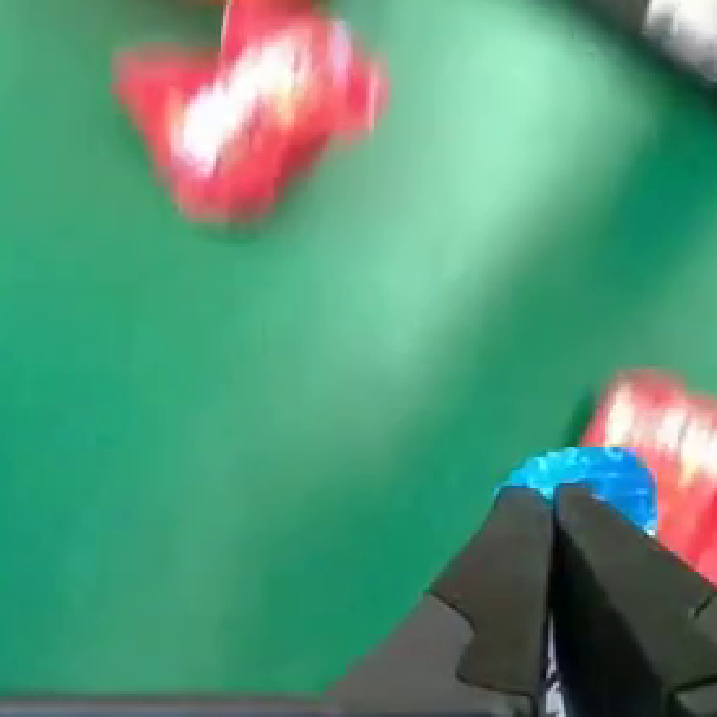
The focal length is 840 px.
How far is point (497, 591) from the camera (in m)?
0.07
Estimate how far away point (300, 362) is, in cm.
26.9
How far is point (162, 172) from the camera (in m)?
0.28
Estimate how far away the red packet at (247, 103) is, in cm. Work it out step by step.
Physical span: about 7.6 cm
Endpoints: (153, 155), (354, 45)
Apparent span = sqrt((354 - 153)^2 + (155 - 45)^2) = 229 px
Distance = focal length * physical span / apparent span = 840 * 7.6 / 229 = 27.9 cm
